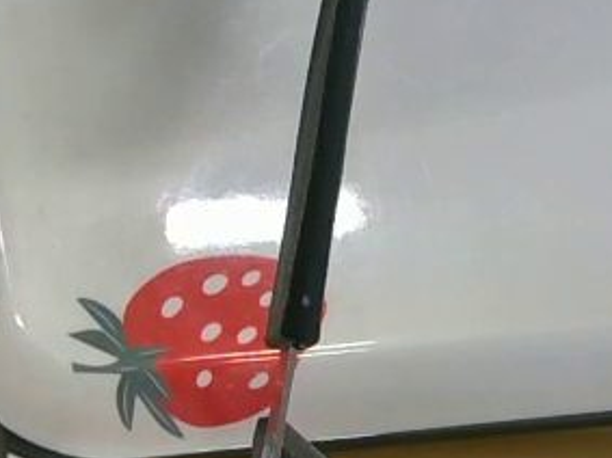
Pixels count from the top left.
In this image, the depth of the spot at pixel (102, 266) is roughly 20.2 centimeters.
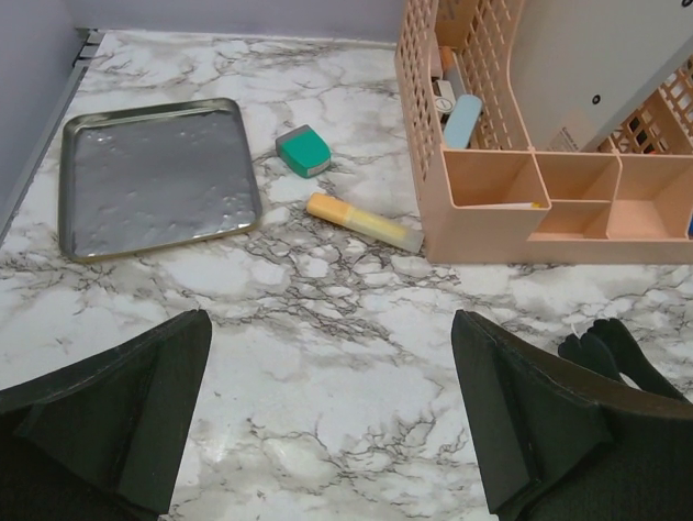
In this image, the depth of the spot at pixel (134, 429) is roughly 9.7 centimeters.
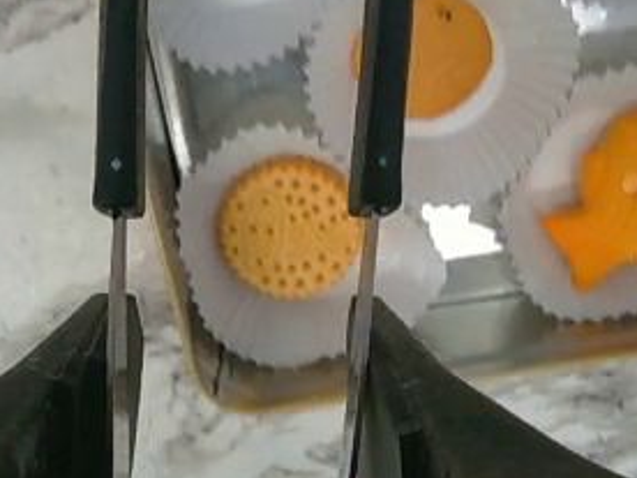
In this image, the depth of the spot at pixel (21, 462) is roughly 8.1 centimeters.
